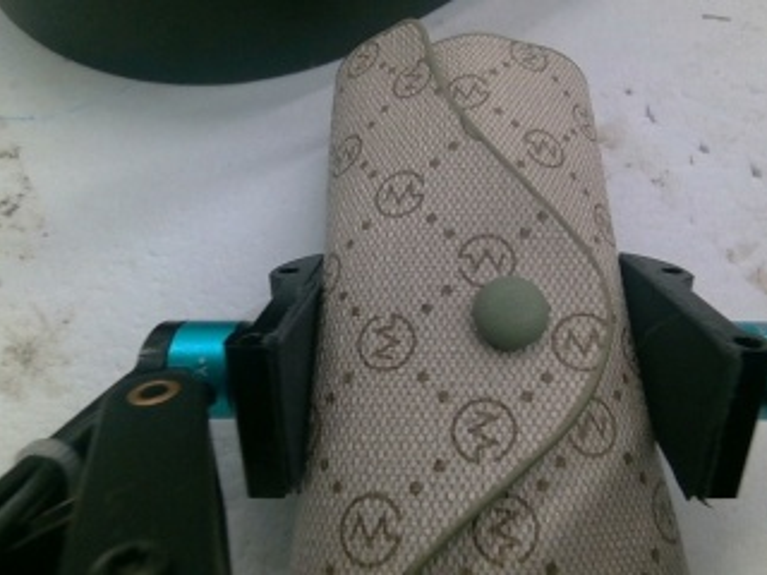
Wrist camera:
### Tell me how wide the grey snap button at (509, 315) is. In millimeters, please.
Approximately 11 mm.

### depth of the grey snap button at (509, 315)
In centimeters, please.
Approximately 7.4 cm.

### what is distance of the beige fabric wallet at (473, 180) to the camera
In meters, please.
Approximately 0.088 m.

